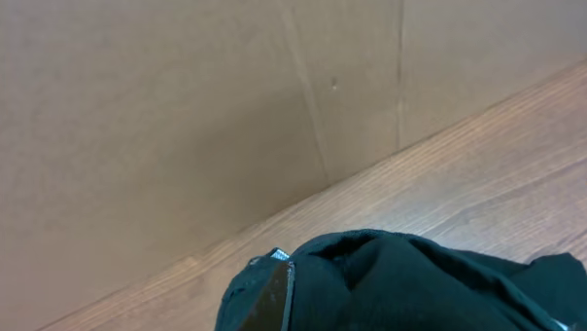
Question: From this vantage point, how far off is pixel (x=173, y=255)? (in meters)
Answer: That's 0.575 meters.

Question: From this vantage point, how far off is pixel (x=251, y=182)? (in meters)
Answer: That's 0.498 meters.

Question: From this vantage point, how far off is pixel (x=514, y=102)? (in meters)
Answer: That's 0.601 meters.

